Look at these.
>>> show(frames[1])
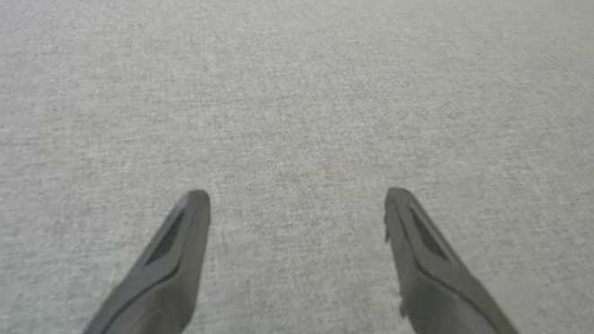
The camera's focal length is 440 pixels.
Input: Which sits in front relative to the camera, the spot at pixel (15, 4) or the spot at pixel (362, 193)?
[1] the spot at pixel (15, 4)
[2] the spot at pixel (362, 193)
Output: 2
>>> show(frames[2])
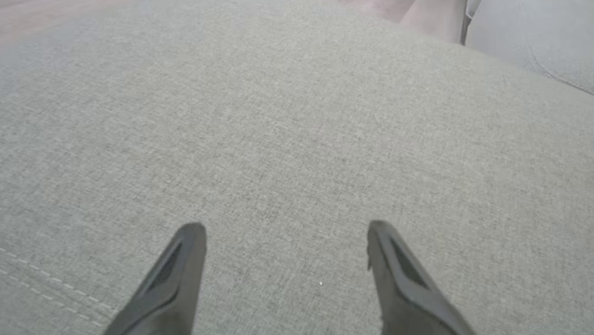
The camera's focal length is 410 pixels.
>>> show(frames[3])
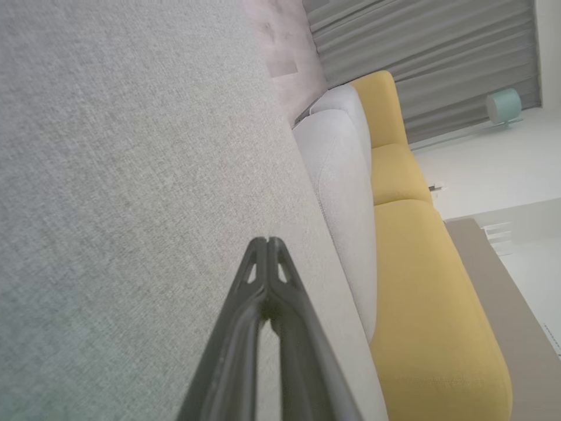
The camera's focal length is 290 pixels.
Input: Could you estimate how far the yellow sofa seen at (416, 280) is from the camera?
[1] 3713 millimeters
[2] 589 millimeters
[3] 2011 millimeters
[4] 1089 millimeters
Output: 4
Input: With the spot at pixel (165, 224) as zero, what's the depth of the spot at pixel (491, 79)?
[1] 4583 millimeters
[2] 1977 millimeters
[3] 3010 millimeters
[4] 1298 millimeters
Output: 3
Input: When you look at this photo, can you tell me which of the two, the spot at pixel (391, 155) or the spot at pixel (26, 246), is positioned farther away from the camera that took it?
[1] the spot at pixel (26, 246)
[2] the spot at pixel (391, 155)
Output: 2
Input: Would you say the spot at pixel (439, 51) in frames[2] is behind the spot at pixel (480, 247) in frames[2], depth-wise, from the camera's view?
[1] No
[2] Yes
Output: 2
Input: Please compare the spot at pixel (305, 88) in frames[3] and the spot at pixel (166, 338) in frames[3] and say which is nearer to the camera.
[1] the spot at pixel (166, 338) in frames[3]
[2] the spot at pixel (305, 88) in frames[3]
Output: 1
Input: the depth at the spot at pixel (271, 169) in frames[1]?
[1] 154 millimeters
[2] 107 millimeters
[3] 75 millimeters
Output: 1
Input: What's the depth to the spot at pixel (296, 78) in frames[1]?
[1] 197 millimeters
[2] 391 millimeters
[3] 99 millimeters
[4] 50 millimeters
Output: 1
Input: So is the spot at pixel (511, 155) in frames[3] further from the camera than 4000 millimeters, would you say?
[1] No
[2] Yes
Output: 1
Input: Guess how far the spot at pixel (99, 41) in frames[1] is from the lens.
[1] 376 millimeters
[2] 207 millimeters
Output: 2
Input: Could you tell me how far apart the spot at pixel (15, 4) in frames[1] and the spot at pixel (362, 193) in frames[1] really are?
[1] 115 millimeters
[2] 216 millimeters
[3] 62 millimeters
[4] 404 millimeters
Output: 2
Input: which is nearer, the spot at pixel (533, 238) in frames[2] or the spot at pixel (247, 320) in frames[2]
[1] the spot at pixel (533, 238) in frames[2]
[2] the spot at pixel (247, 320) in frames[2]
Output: 2
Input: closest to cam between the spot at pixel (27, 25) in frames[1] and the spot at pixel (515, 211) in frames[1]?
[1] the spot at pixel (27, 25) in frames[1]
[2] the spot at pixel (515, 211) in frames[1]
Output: 2
